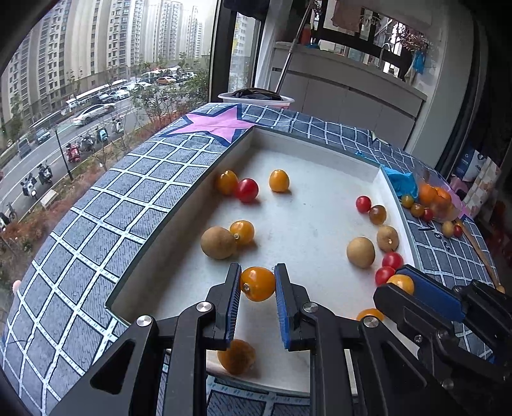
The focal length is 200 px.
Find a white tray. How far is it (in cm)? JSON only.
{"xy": [307, 144], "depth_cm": 26.8}
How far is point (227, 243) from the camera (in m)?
0.14
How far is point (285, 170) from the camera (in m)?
0.25
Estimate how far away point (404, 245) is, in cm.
15.6
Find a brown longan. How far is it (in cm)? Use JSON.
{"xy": [218, 242], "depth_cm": 13.4}
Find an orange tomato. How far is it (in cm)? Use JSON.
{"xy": [258, 283], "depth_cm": 10.5}
